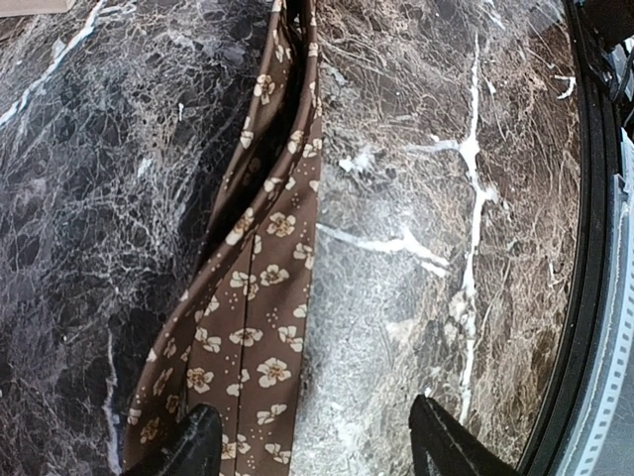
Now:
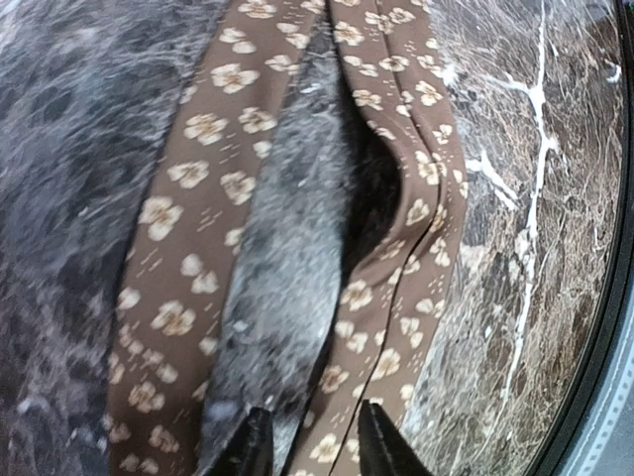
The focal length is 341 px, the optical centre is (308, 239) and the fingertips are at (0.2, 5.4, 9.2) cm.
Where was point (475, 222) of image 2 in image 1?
[402, 299]
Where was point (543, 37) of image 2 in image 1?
[477, 77]
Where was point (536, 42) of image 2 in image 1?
[468, 86]
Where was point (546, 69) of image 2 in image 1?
[480, 114]
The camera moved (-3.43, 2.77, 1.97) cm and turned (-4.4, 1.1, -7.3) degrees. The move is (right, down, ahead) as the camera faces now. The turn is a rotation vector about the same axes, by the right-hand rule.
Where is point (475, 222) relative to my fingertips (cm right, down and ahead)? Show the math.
Same point in image 1: (402, 299)
Lens distortion: too large to triangulate
Depth by eye ≈ 13.2 cm
Right of the camera ≈ 7.1 cm
Down from the camera ≈ -0.7 cm
Offset = (right, down, depth) - fingertips = (7.1, -0.7, 13.2) - (0.2, 5.4, 9.2) = (6.9, -6.1, 4.0) cm
Would the fingertips close on that exact spot? no
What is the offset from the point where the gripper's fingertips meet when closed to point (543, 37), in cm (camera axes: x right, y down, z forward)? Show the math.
Same point in image 1: (477, 77)
Lens distortion: too large to triangulate
Depth by eye ≈ 15.5 cm
Right of the camera ≈ 15.1 cm
Down from the camera ≈ -13.0 cm
Offset = (right, down, depth) - fingertips = (15.1, -13.0, 15.5) - (0.2, 5.4, 9.2) = (14.9, -18.4, 6.3) cm
Would the fingertips close on that exact spot? no
